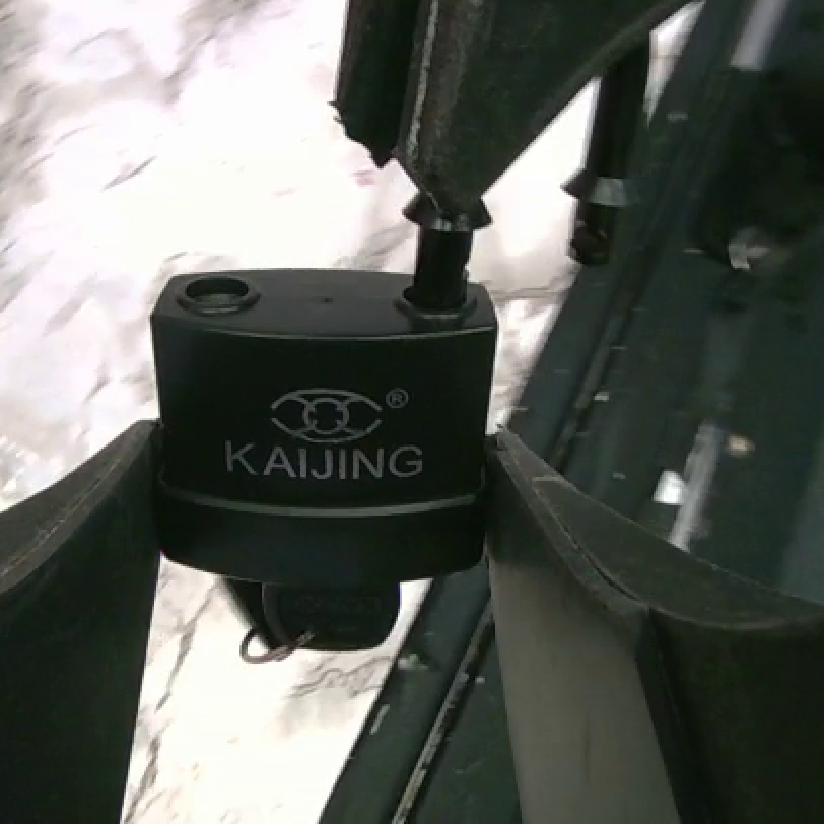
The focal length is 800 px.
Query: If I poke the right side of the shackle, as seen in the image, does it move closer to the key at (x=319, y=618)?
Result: yes
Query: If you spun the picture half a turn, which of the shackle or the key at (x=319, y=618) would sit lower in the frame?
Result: the shackle
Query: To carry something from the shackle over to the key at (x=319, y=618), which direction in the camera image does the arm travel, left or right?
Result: left
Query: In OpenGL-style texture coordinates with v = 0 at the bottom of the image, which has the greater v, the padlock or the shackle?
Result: the shackle
